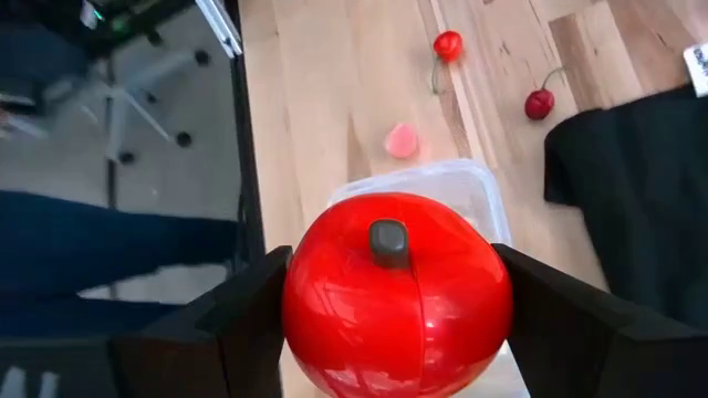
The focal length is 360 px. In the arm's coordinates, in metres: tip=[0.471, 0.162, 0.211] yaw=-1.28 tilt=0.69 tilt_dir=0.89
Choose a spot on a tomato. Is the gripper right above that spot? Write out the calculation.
Tomato: pixel (396, 293)
Going straight down, the gripper lands at: (395, 261)
Offset right in the image ≈ 0.011 m
Offset up in the image ≈ -0.008 m
Image right, in the arm's axes = (cos(yaw), sin(yaw)) = (cos(-1.28), sin(-1.28)) = (0.287, -0.958)
Image up, in the arm's axes = (-sin(yaw), cos(yaw)) = (0.958, 0.287)
Move = offset right × image right + offset up × image up = 0.011 × (0.287, -0.958) + (-0.008) × (0.958, 0.287) = (-0.005, -0.013) m
Goal = tip + move = (0.471, 0.162) + (-0.005, -0.013) = (0.466, 0.149) m
Length of the move = √((-0.005)² + (-0.013)²) = 0.014 m
Lined up (within 0.02 m)? 0.014 < 0.02, so yes
